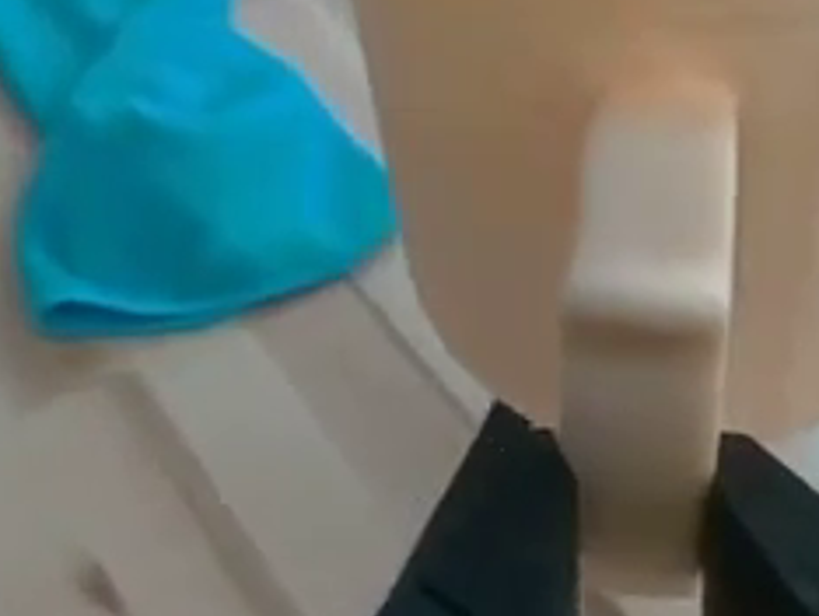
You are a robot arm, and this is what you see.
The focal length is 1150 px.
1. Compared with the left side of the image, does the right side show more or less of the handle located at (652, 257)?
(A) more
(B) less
A
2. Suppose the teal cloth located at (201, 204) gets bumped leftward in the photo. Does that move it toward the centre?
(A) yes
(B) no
B
